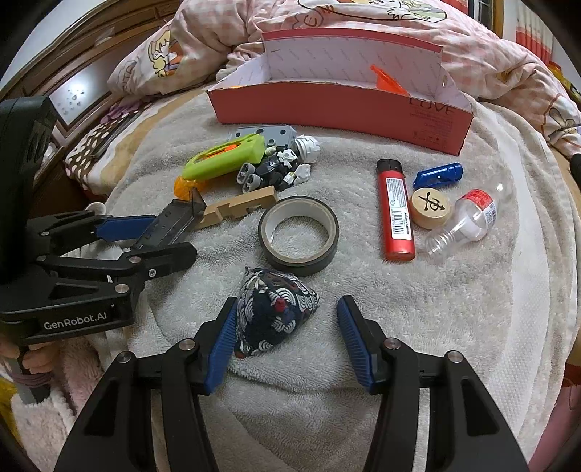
How much jaw opening does the patterned beanbag require?
[A] 0.01 m
[B] 0.03 m
[C] 0.02 m
[D] 0.07 m
[B] 0.03 m
the depth at the red box?
[A] 0.17 m
[B] 0.09 m
[A] 0.17 m
Work out how far the patterned beanbag is from the camera's viewpoint.
[A] 0.09 m
[B] 0.05 m
[A] 0.09 m
